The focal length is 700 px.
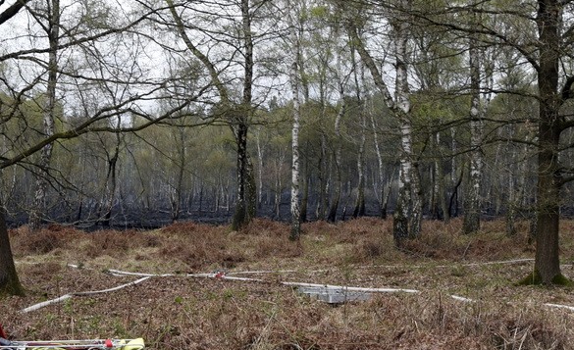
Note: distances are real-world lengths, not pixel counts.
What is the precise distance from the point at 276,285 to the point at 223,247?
781 cm

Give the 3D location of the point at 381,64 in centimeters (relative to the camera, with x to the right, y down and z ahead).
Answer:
(319, -374, 2416)

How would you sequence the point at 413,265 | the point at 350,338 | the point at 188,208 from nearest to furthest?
the point at 350,338 → the point at 413,265 → the point at 188,208

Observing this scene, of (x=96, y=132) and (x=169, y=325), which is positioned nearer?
(x=169, y=325)

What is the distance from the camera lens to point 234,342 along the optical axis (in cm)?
825

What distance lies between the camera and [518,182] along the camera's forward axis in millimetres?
45389

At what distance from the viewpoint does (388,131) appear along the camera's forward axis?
15804mm

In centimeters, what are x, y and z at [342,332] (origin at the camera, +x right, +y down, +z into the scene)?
(67, 190, 833)

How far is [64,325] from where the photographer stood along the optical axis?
31.2 ft

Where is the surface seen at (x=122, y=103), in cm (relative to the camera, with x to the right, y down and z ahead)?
(-290, -125, 1231)

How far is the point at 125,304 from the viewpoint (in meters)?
12.2

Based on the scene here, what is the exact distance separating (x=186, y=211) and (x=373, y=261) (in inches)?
2060

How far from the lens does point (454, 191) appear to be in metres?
46.6

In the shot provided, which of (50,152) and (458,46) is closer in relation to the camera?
(458,46)

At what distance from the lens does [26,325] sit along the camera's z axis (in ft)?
31.1

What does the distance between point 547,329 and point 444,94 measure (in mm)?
7275

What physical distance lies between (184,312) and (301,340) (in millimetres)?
2616

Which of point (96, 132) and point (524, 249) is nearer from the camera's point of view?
point (96, 132)

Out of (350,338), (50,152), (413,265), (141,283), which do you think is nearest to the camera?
(350,338)

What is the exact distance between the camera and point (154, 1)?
13.3 meters

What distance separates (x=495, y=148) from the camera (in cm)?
2772

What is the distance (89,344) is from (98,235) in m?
19.3

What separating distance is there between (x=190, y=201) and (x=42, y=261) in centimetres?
5966
